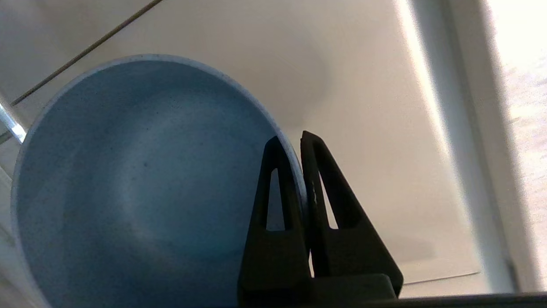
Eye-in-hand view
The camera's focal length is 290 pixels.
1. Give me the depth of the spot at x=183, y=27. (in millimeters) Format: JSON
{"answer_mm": 209}
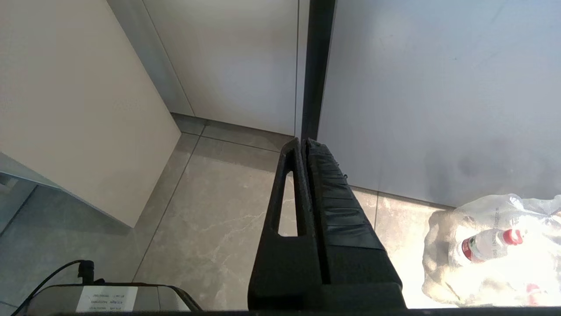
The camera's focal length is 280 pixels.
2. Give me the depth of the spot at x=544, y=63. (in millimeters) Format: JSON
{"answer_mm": 369}
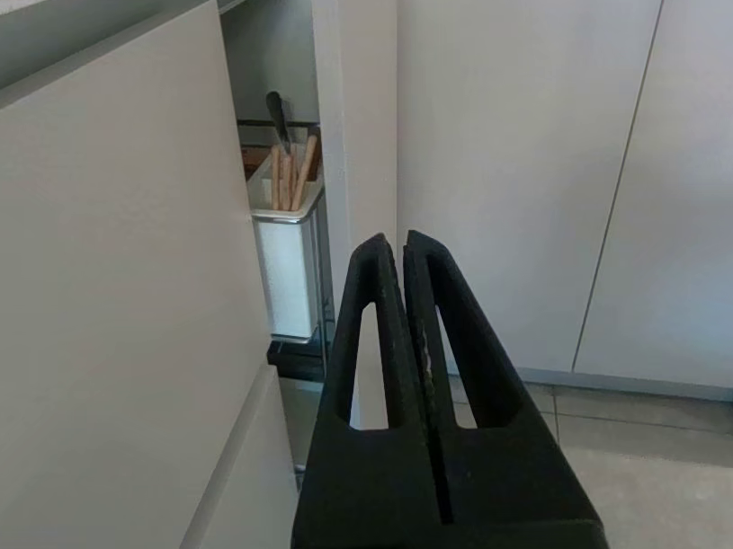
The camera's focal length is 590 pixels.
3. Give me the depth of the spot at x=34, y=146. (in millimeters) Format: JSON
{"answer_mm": 245}
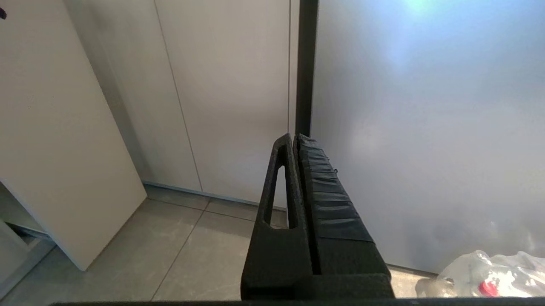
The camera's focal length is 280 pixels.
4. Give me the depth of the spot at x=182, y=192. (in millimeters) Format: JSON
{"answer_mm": 1131}
